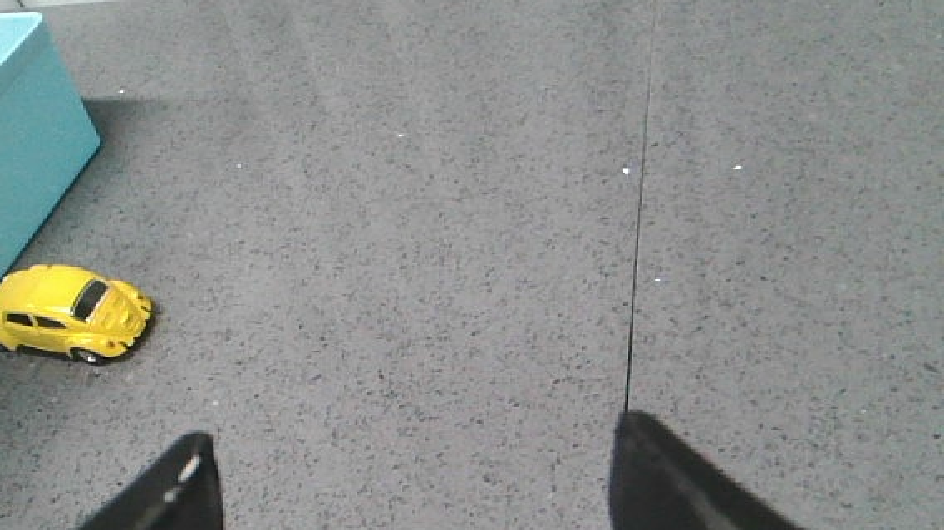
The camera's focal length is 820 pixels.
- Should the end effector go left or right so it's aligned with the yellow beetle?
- Left
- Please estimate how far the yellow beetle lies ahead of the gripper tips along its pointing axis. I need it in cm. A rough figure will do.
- Approximately 30 cm
